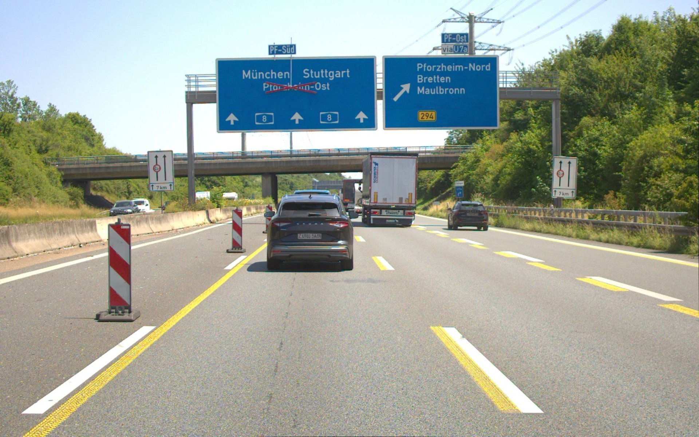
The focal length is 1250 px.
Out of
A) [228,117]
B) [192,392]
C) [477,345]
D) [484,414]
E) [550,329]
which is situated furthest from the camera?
[228,117]

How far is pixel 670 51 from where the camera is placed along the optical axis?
78065 millimetres

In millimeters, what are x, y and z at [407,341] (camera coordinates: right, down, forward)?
(647, 1352, 13344)

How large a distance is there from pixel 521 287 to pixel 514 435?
13551 millimetres

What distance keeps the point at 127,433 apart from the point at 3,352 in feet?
14.7

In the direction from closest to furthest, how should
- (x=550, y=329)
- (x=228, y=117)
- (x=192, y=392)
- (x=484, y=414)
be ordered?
(x=484, y=414), (x=192, y=392), (x=550, y=329), (x=228, y=117)

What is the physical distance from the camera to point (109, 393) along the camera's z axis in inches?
382

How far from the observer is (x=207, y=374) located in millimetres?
10775

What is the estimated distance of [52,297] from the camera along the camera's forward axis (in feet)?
61.9

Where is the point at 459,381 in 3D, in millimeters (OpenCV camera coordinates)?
(940, 1381, 10383)

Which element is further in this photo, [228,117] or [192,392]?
[228,117]

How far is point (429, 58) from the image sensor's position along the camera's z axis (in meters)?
72.4

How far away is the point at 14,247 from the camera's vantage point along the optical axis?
30271 millimetres

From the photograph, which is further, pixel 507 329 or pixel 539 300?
pixel 539 300

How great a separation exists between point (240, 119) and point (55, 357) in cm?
6093

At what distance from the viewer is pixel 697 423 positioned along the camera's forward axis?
28.3 feet

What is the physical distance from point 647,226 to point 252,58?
33.9 m

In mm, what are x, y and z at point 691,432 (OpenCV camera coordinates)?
(2281, 1439, 8273)

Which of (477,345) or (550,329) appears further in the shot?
(550,329)

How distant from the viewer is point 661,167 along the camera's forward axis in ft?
185

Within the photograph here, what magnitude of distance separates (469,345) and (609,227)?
128 ft

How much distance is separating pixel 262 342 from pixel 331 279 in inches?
388

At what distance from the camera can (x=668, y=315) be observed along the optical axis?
1686cm
